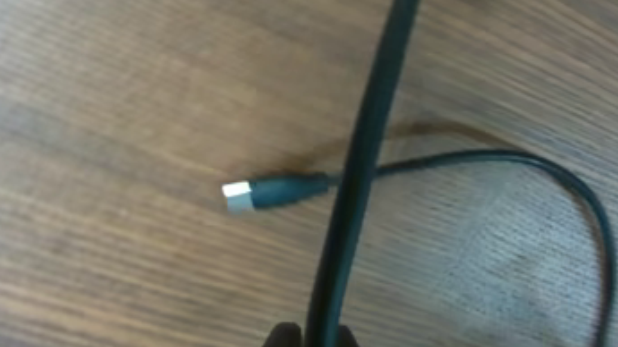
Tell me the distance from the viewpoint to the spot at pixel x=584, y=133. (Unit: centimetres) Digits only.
18.9
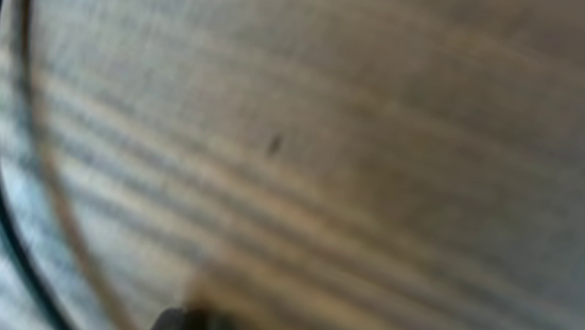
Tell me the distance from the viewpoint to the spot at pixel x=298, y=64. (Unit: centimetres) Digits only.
8.9
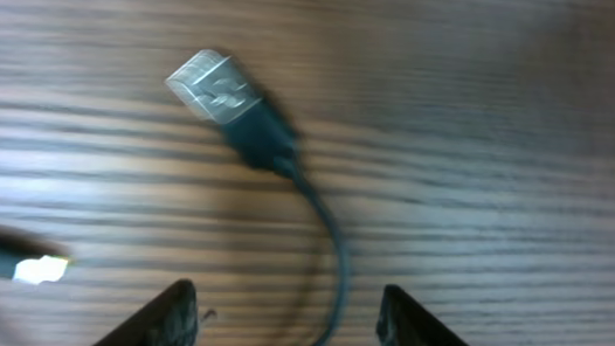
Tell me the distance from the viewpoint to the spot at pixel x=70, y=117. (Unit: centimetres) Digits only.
8.8
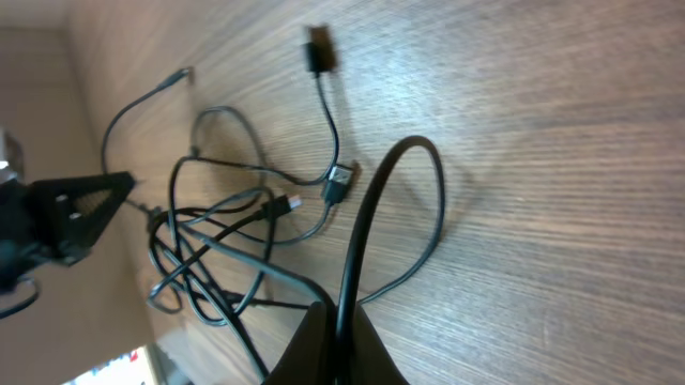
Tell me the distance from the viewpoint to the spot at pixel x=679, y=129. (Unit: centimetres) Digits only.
11.6
